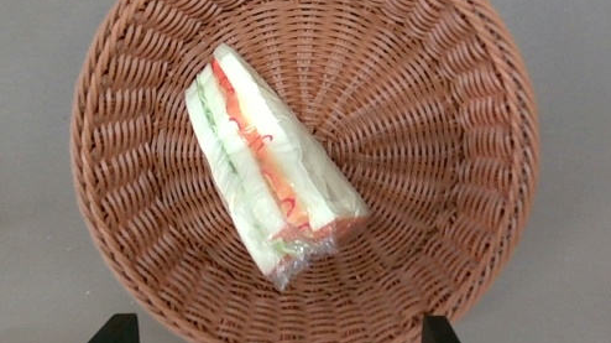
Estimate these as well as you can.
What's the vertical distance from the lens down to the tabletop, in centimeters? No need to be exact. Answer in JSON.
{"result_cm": 35}

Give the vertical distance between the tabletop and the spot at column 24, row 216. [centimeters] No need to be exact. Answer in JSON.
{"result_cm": 0}

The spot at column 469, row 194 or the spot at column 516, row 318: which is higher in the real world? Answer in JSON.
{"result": "spot at column 469, row 194"}

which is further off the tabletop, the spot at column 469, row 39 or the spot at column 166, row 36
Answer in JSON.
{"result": "spot at column 469, row 39"}

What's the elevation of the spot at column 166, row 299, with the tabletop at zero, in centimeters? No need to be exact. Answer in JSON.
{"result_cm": 5}

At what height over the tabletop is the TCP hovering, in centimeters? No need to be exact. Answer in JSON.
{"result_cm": 20}

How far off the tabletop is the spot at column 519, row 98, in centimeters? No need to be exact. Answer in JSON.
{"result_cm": 6}

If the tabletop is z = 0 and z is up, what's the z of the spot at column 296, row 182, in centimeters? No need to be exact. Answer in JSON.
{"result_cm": 12}

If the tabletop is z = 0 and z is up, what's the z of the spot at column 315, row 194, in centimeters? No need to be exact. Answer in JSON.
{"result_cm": 12}

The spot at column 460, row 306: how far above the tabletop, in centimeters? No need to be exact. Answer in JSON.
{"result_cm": 5}

